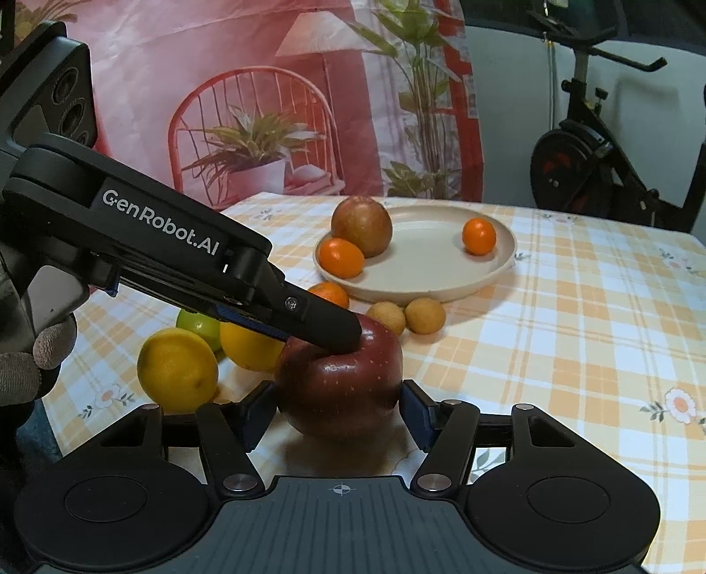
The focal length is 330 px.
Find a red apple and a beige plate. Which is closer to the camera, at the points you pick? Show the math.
Red apple: pixel (327, 395), depth ~ 11.8 cm
Beige plate: pixel (425, 262), depth ~ 30.9 cm
Compare the depths: 11.8 < 30.9
Answer: red apple
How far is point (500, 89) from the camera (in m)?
1.091
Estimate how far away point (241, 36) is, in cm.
53.7
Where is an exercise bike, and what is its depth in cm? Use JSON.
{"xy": [577, 160], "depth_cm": 89.9}
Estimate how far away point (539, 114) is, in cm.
113.8
